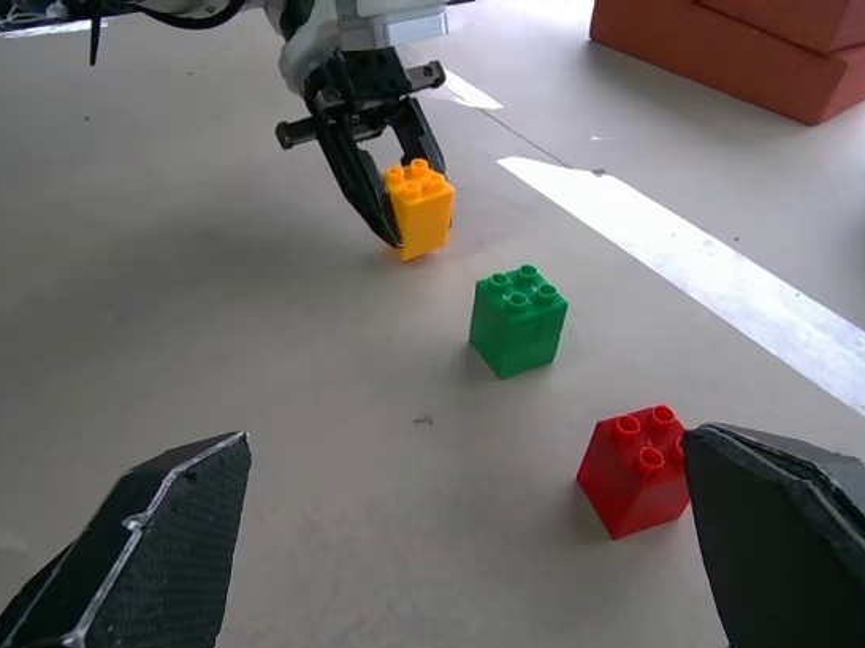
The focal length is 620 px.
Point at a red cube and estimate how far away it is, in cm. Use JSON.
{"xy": [631, 476], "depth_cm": 21.8}
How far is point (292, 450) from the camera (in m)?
0.263
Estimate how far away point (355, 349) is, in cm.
30.5
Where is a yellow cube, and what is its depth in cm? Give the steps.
Position in the image: (422, 197)
Endpoints: (416, 159), (428, 251)
Apparent size = √((428 - 416)² + (251 - 159)²) = 93 px
Actual size ≈ 5.0 cm
Distance = focal length · actual size / apparent size = 620 · 5.0 / 93 = 33.3 cm
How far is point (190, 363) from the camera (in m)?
0.296
